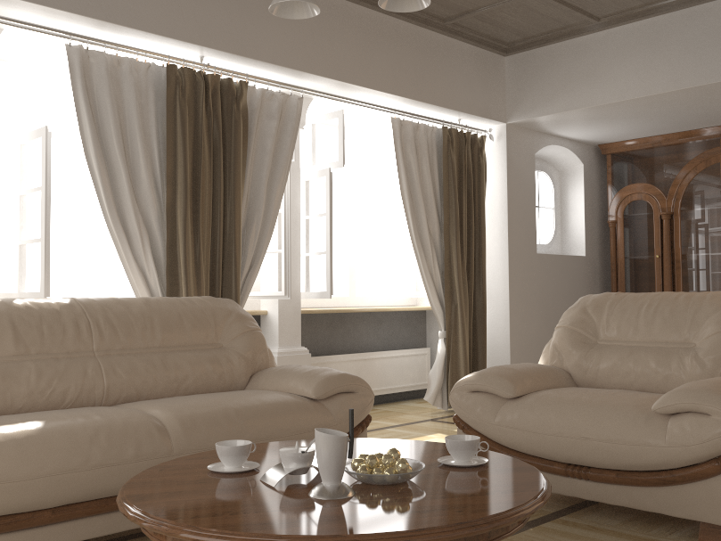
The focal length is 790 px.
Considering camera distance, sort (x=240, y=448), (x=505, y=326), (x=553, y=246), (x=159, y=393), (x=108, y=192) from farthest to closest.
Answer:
(x=553, y=246), (x=505, y=326), (x=108, y=192), (x=159, y=393), (x=240, y=448)

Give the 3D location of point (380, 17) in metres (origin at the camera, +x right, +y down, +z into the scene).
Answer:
(0.14, -1.75, 5.45)

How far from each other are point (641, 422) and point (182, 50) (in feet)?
10.4

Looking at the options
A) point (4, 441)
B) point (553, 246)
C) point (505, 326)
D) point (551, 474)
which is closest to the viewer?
point (4, 441)

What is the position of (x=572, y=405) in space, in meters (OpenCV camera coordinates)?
(0.85, 0.54, 3.16)

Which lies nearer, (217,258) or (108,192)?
(108,192)

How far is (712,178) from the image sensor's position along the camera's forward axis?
262 inches

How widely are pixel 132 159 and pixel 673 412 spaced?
9.95ft

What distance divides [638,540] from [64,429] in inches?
80.4

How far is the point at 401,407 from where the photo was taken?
6.33 m

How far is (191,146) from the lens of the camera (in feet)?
14.8

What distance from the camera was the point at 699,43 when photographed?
531cm

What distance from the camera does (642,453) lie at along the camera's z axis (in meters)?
2.88

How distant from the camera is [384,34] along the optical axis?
5472 millimetres

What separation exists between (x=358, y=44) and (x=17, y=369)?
321 cm

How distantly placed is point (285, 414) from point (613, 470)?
4.29ft

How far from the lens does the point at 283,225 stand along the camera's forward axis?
5.26m

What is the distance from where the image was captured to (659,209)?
275 inches

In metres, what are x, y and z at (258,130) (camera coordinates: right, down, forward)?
(-0.63, -0.88, 4.95)

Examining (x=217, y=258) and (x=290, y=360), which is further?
(x=290, y=360)

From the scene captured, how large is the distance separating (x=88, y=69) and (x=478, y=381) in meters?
2.59

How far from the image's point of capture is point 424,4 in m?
2.51

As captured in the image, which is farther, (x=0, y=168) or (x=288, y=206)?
(x=288, y=206)
